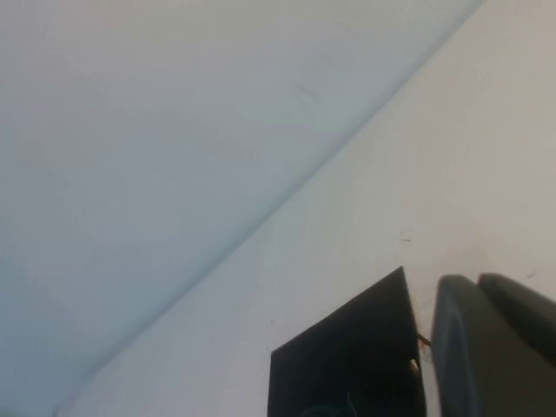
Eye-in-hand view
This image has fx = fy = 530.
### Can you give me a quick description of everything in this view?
The view is mostly plain, pale surfaces, with a bluish-grey area at the upper left meeting a warmer off-white one along a diagonal line. A flat black shape with straight edges rises from the bottom middle, with a little orange or copper colour beside its right edge. Dark, blurry gripper parts fill the lower right corner.

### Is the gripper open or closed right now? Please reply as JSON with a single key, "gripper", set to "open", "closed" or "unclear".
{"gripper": "unclear"}

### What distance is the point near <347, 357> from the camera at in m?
0.447

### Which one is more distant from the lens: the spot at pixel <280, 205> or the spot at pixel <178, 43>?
spot at pixel <280, 205>

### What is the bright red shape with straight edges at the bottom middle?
It's black, not red; I can't tell what it is.

